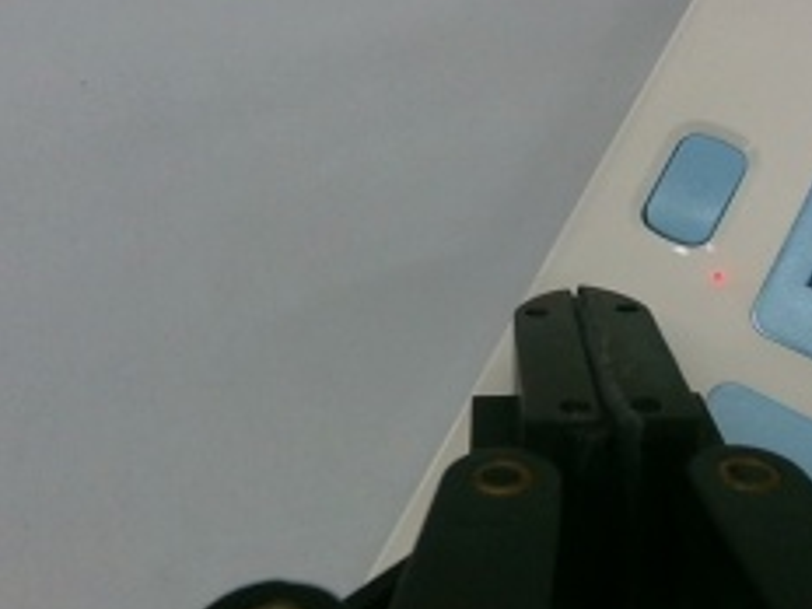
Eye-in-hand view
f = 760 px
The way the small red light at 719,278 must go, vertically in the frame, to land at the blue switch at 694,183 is up.
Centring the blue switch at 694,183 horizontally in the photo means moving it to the left.
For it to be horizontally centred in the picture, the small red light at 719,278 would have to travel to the left.
